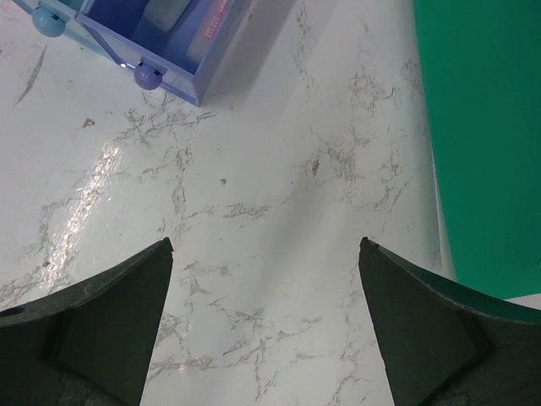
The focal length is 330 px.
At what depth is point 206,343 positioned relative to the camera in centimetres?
28.8

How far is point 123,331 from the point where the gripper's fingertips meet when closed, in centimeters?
6.7

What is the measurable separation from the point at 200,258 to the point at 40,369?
0.220m

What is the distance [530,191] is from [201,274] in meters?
0.280

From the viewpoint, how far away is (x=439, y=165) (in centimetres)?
26.2

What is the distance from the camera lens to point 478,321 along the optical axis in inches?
2.58

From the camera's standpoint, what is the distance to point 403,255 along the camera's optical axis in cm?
30.5

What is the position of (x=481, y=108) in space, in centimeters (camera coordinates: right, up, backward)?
(17.1, 7.7, -26.4)

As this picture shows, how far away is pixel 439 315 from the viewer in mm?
80

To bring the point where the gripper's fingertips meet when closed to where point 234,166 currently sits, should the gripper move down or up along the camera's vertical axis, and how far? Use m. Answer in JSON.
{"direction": "up", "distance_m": 0.053}

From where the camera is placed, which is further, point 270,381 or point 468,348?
point 270,381

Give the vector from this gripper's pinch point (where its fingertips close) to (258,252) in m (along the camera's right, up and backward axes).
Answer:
(-0.007, -0.022, -0.140)

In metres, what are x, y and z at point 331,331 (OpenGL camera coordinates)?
(0.057, -0.116, -0.300)

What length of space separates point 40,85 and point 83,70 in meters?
0.035

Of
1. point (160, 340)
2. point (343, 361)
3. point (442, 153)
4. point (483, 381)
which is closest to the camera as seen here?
point (483, 381)

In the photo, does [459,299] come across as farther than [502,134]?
No

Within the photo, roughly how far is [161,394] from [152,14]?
315 mm

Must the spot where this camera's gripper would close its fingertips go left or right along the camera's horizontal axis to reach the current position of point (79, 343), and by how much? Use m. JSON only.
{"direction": "left", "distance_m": 0.043}

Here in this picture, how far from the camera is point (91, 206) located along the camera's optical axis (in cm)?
27.1

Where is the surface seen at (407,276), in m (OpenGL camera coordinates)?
(0.042, -0.022, -0.099)

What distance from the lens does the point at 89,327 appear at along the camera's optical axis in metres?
0.081

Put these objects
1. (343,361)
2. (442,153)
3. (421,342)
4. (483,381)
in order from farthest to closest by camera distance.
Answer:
(343,361) → (442,153) → (421,342) → (483,381)

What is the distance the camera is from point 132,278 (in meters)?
0.107

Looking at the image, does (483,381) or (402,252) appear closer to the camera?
(483,381)

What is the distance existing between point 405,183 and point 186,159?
196 millimetres

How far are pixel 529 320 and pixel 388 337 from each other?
0.058m

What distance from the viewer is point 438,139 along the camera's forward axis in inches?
10.33
